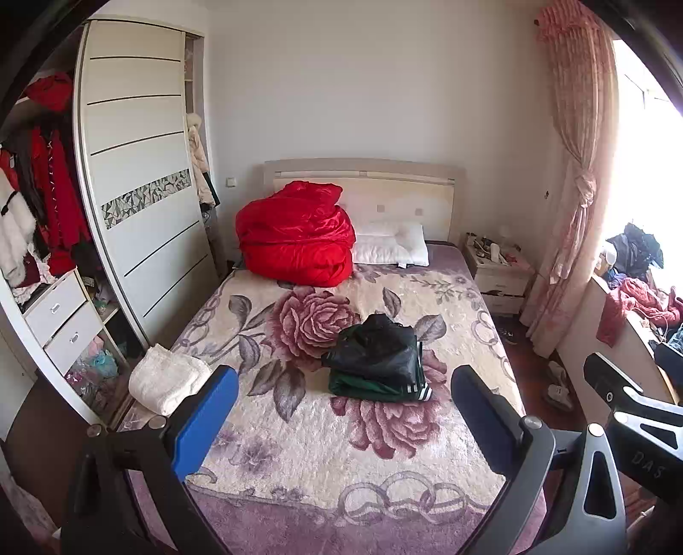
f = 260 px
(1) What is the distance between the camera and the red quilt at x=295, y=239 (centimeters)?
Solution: 134
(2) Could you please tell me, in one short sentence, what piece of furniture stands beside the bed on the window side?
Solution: A nightstand stands beside the bed on the window side.
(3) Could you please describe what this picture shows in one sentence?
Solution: The picture shows a bedroom with folded items on a large bed, an open wardrobe on the left, a curtained window on the right, and gripper arms in the foreground.
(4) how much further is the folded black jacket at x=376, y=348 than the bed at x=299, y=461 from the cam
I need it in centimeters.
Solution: 27
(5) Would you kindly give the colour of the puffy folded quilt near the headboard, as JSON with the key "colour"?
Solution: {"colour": "red"}
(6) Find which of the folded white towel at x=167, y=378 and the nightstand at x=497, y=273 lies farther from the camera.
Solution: nightstand
